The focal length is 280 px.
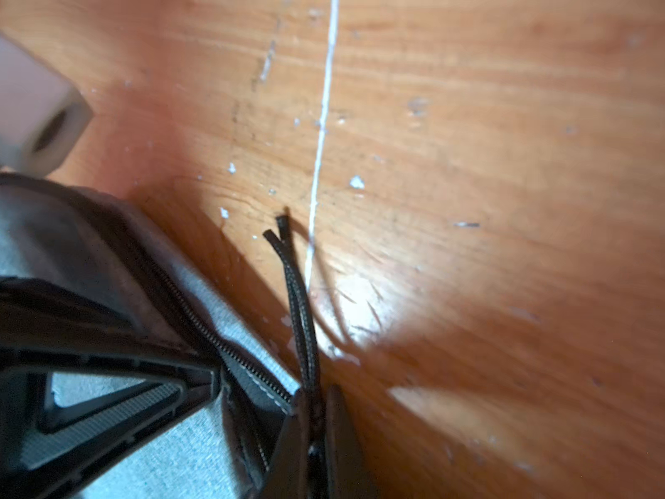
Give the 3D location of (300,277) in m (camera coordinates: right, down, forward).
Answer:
(-0.012, 0.009, 0.098)

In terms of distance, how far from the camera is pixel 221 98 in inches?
4.08

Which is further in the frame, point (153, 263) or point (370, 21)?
point (153, 263)

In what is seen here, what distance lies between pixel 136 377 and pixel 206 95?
100 millimetres

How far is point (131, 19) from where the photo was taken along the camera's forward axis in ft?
0.414

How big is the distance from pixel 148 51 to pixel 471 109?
145 millimetres

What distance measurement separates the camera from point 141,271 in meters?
0.119

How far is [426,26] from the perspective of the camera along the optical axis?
0.063 metres

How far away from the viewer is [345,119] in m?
0.078

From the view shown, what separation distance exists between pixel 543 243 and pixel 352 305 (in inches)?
2.01

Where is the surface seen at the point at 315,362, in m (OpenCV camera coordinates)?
(-0.006, 0.036, 0.096)

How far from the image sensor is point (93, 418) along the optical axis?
0.094 metres

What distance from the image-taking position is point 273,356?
0.109 m

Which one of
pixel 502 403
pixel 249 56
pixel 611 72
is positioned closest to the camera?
pixel 611 72

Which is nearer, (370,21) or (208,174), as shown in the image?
(370,21)

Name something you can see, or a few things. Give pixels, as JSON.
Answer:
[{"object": "black zipper cord", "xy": [294, 294]}]

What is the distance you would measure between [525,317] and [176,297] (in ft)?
0.414

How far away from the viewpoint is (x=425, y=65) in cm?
6.5
